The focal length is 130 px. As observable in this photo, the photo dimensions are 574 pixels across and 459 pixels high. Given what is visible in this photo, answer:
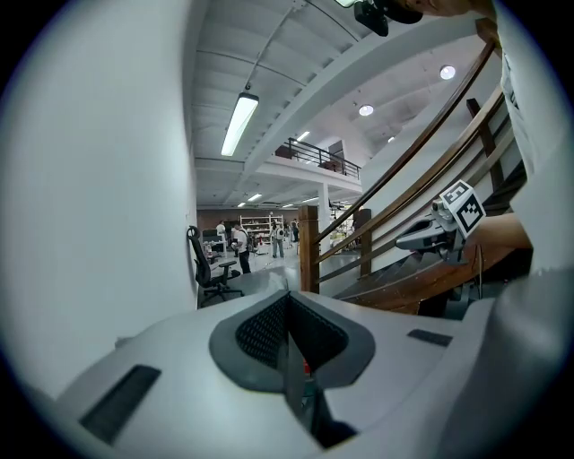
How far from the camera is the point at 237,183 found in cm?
395.7

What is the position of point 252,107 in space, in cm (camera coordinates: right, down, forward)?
(-30.7, -109.7, 98.2)

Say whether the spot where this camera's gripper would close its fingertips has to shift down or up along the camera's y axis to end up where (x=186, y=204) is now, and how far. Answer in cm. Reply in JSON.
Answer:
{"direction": "up", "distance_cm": 36.1}

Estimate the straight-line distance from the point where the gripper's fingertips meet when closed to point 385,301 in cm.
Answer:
115.9

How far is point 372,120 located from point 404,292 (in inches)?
266.45

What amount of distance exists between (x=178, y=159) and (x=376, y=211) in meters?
2.782

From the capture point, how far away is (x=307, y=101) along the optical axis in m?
1.089

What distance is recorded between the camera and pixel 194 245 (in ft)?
4.921

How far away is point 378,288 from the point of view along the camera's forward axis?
0.894 metres

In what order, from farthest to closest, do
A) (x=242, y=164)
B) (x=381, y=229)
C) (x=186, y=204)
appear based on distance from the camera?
(x=242, y=164) > (x=381, y=229) > (x=186, y=204)

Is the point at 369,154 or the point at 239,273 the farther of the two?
the point at 369,154

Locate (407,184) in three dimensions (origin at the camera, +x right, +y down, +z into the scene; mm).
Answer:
(1817, -635, 1574)

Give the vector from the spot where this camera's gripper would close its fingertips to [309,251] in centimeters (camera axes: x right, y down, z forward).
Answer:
(23.2, 19.9, 123.0)

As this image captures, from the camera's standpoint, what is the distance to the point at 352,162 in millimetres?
5379

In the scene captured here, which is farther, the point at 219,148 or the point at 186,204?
the point at 219,148

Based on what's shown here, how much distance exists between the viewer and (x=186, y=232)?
5.090 ft

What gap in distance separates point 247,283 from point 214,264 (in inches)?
31.81

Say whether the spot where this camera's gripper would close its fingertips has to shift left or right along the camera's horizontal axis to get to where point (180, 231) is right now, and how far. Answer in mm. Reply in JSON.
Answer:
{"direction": "left", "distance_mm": 1091}

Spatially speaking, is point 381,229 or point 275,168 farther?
point 275,168

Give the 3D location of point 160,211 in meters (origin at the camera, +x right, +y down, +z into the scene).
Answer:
(-0.751, -0.092, 0.633)

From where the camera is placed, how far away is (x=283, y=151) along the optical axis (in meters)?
3.647

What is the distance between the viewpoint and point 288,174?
340.7 cm

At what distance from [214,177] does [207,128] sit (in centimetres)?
213.3

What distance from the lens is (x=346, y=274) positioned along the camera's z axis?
101.81 inches

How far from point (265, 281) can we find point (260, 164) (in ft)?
7.671

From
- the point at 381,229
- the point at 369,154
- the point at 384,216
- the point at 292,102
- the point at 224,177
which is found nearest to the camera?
the point at 384,216

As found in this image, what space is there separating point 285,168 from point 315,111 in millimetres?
2160
